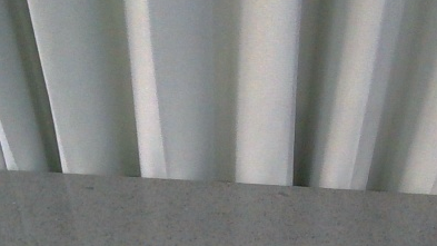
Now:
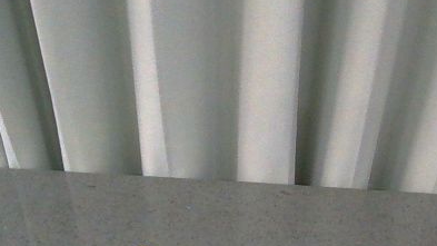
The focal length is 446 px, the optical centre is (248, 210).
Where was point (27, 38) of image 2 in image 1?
[24, 40]
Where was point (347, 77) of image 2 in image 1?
[345, 78]
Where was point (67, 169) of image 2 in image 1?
[65, 171]
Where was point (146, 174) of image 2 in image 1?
[144, 175]
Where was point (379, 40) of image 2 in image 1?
[377, 41]
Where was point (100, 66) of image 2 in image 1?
[98, 68]
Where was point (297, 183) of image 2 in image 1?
[295, 184]
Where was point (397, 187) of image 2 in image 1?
[396, 188]
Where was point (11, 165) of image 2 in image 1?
[9, 167]
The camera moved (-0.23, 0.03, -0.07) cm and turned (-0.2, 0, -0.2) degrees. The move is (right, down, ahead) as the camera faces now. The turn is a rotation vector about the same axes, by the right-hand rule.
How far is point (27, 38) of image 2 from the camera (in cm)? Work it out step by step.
In image 1: (24, 40)
Lens distortion: small
With the camera's turn undone = (24, 40) rotated by (0.2, 0, 0.2) degrees = (24, 37)
Disparity in x = 24 - 27 = -3 px, too small to triangulate
Estimated depth: about 59.7 cm
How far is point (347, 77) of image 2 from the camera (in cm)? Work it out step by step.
In image 1: (345, 78)
Lens distortion: small
With the camera's turn undone = (345, 78) rotated by (0.2, 0, 0.2) degrees = (346, 77)
Disparity in x = 346 - 347 = -1 px, too small to triangulate
Estimated depth: about 58.2 cm
